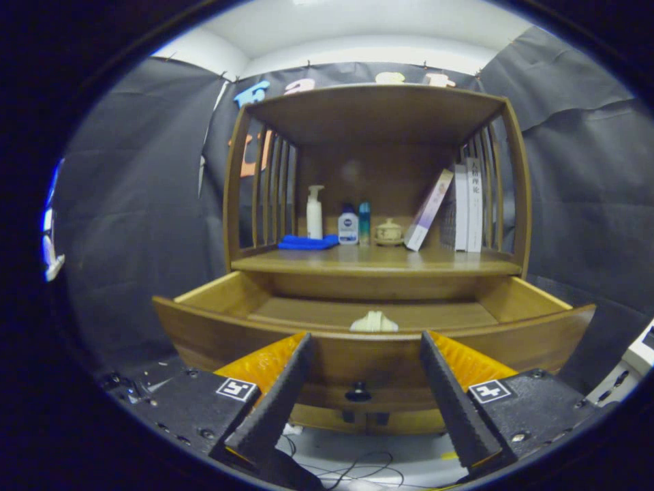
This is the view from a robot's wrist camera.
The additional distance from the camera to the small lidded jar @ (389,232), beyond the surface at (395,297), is 131 mm.
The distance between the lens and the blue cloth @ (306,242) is 567 mm.
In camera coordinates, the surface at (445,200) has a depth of 526 mm.
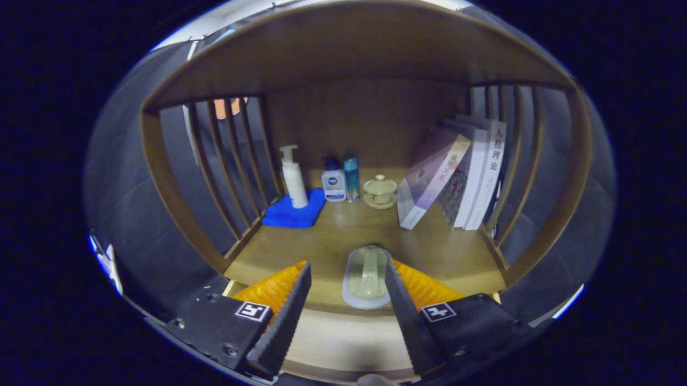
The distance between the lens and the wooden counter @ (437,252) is 285 mm.
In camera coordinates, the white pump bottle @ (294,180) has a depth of 428 mm.
